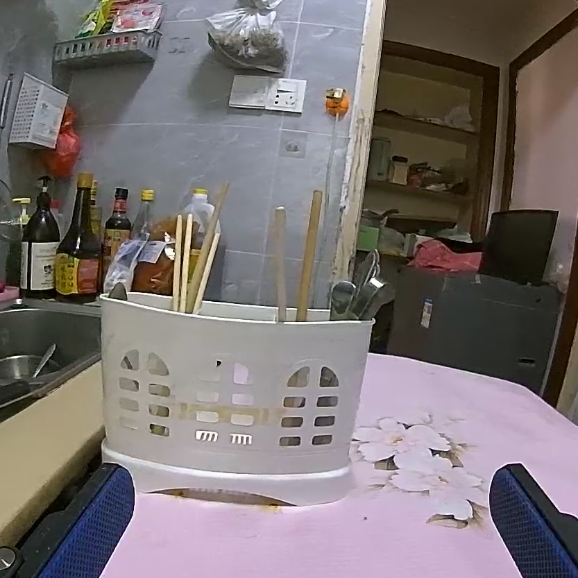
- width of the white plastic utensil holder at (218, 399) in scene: 17.5 centimeters
